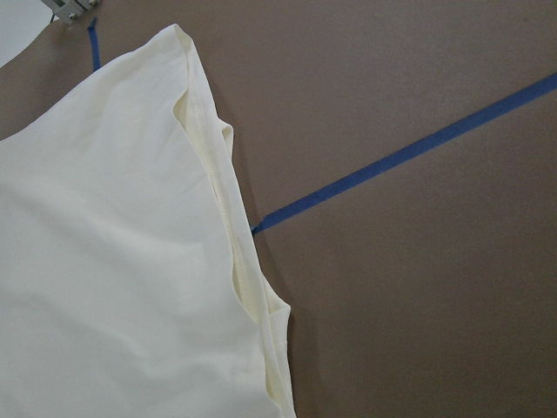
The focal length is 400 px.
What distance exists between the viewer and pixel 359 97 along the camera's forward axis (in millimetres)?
309

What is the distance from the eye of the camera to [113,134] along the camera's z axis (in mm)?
415

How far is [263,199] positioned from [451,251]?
0.14 meters

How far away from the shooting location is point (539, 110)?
25.2 cm

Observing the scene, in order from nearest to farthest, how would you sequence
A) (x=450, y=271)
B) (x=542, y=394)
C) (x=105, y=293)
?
(x=542, y=394)
(x=450, y=271)
(x=105, y=293)

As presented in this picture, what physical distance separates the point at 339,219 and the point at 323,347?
0.09 m

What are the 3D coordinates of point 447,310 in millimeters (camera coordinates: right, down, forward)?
(98, 60, 236)

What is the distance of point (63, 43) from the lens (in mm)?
517

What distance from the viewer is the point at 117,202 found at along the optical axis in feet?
1.23

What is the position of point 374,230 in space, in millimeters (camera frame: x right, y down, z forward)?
(64, 15, 269)

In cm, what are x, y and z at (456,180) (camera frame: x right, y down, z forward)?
(11.3, -1.7, 25.8)

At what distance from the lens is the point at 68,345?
33.6cm

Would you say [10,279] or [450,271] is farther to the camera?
[10,279]

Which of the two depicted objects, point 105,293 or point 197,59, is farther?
point 197,59

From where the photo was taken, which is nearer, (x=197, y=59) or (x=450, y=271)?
(x=450, y=271)

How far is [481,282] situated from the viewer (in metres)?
0.23

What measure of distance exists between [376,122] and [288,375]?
0.610ft

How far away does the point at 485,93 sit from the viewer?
0.27 metres

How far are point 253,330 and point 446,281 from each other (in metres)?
0.13

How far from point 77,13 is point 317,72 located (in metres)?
0.36

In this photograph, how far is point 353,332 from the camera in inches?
9.97

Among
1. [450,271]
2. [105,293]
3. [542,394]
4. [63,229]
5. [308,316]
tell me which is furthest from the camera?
[63,229]

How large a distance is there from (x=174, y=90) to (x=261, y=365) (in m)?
0.28
